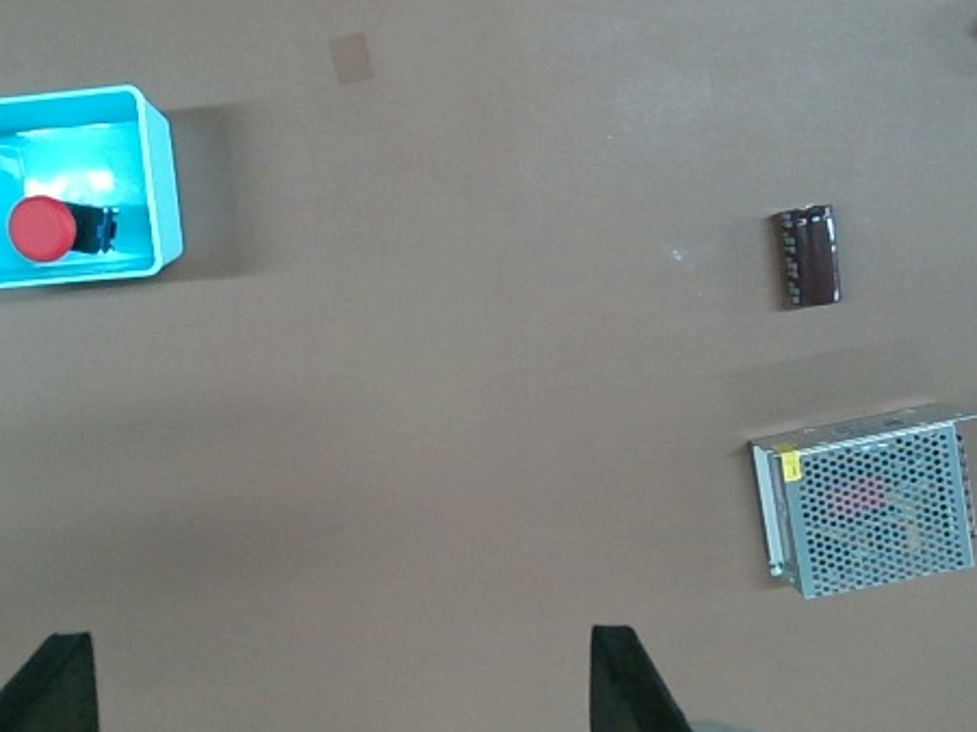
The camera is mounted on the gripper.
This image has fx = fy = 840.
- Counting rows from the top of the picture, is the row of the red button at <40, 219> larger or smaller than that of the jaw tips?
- Smaller
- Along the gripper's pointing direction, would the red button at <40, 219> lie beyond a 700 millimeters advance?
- No
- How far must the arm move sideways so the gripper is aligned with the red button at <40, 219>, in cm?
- 19.6 centimeters to the left
